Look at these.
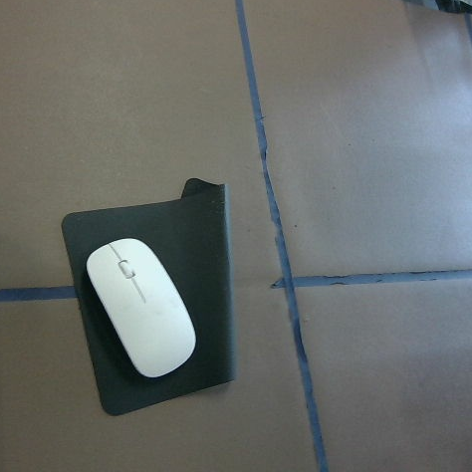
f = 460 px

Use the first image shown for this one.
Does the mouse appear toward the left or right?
Left

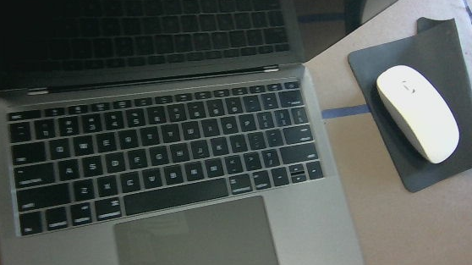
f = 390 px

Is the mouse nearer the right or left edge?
Right

